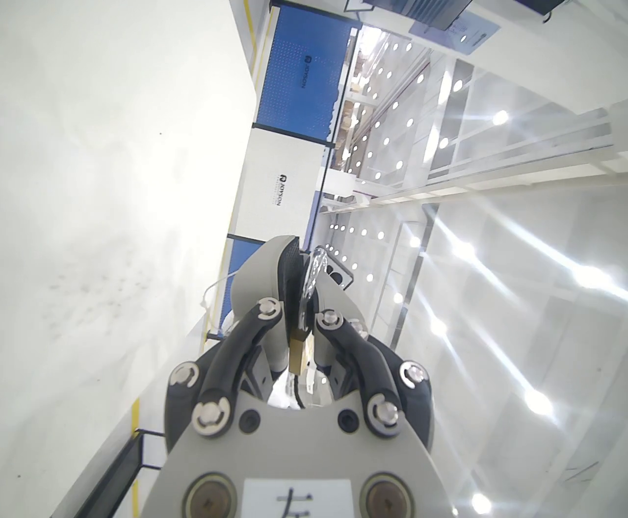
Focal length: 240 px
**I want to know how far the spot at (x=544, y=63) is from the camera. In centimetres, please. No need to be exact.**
Depth: 194 centimetres.

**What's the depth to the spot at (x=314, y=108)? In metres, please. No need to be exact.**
I'd say 2.61 metres.

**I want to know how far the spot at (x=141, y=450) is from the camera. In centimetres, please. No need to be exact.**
The camera is 172 centimetres from the spot at (x=141, y=450).

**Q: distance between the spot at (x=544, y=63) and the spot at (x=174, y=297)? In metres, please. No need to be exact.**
Somewhere around 3.55 metres.

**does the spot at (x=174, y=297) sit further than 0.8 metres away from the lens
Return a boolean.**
false

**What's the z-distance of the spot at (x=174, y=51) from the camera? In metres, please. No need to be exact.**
0.22 metres, roughly.

